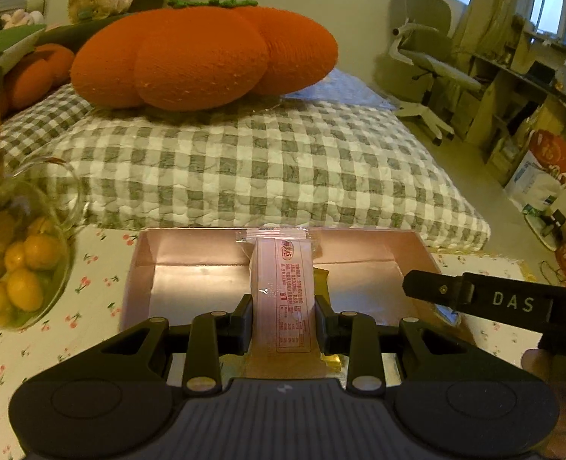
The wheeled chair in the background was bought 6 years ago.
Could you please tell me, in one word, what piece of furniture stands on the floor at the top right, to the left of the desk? Chair
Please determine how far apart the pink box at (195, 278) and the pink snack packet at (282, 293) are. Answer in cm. 11.5 centimeters
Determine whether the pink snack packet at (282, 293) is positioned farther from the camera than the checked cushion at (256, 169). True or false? false
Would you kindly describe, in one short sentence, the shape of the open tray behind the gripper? The tray is rectangular.
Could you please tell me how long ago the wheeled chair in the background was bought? 6 years ago
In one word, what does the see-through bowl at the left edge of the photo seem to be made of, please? Glass
